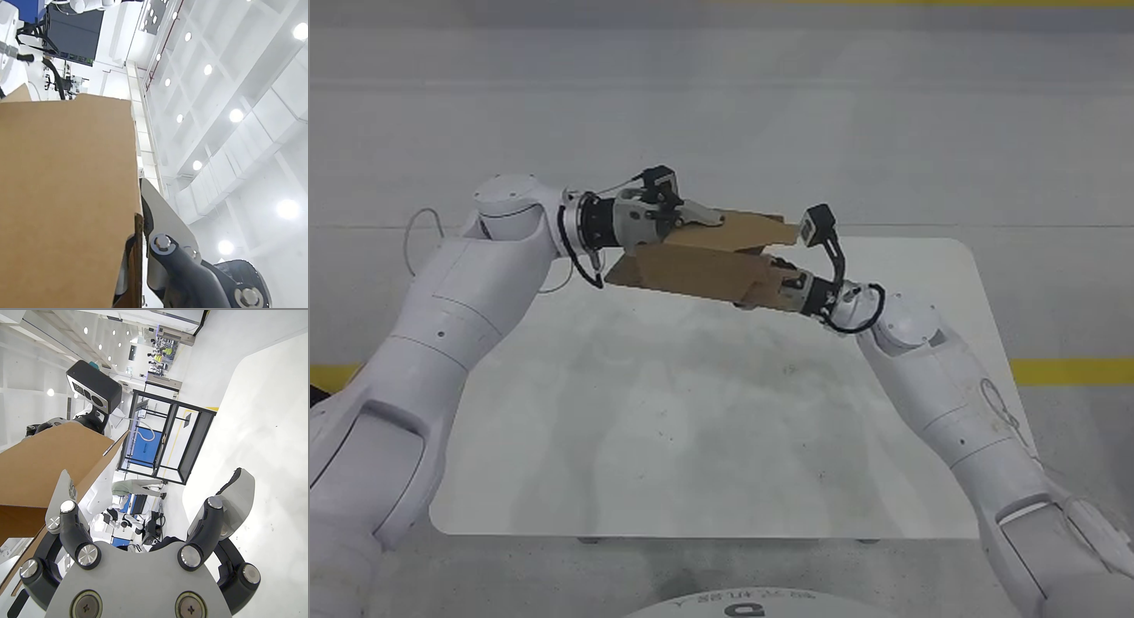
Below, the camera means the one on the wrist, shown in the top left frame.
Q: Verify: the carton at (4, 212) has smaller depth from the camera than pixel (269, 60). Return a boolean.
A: true
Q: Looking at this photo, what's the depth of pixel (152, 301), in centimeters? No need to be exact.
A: 43 cm
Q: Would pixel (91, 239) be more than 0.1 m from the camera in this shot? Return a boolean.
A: false
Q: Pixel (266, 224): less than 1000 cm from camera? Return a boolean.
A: true
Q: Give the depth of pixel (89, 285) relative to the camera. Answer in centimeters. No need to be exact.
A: 6 cm
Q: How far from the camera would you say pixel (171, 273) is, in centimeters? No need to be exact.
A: 8 cm
